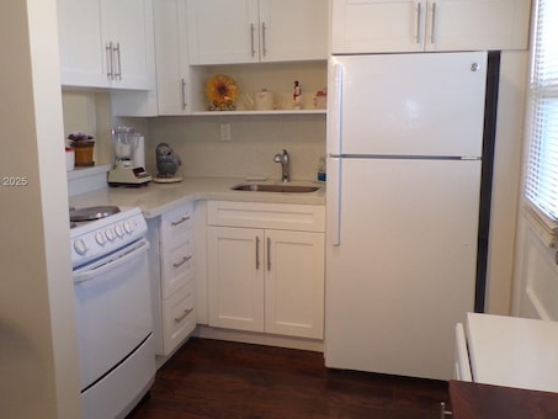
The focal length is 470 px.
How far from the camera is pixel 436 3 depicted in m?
2.20

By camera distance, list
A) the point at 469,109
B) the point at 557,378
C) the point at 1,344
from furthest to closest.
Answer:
1. the point at 469,109
2. the point at 1,344
3. the point at 557,378

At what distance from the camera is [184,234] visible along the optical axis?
2.67m

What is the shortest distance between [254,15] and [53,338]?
2050 mm

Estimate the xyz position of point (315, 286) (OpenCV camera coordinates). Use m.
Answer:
(0.20, 0.43, 2.67)

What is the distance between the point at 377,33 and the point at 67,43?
1.50 m

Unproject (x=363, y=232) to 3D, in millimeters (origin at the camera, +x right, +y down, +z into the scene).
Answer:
(427, 112, 2399)

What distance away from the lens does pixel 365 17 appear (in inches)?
89.4

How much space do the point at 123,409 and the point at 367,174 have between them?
5.09ft

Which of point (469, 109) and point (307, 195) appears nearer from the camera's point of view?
point (469, 109)

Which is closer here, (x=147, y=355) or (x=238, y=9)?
(x=147, y=355)

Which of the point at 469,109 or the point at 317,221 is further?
the point at 317,221

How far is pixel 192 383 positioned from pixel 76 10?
1949 millimetres

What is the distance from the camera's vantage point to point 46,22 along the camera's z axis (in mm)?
1438

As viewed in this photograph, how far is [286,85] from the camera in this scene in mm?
3078

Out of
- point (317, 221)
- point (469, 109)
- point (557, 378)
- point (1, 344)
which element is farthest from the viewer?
point (317, 221)

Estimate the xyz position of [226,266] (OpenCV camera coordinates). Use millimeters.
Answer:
(-312, 333, 2781)

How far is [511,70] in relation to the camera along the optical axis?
86.7 inches

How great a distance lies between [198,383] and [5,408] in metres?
0.99

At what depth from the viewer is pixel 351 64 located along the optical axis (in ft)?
7.37

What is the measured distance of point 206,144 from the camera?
3292 millimetres

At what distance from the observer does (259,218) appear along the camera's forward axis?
2671mm

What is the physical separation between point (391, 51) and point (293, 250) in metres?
1.17
